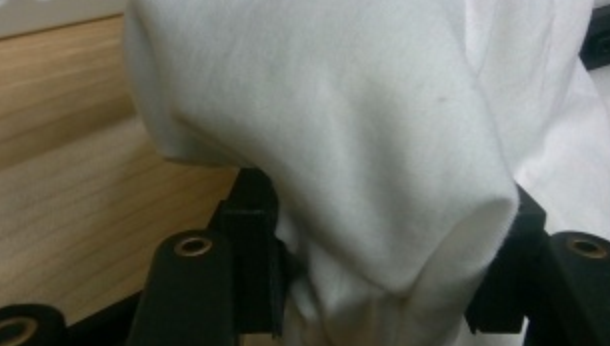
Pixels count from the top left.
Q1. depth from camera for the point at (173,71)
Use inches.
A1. 3.1 inches

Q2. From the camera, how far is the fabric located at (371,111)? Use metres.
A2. 0.072 metres

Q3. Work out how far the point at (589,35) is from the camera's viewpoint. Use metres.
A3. 0.172 metres

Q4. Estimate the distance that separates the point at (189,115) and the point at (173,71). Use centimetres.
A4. 0.8 centimetres

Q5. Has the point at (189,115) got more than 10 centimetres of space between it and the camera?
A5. No

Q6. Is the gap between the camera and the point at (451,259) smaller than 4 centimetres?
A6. No

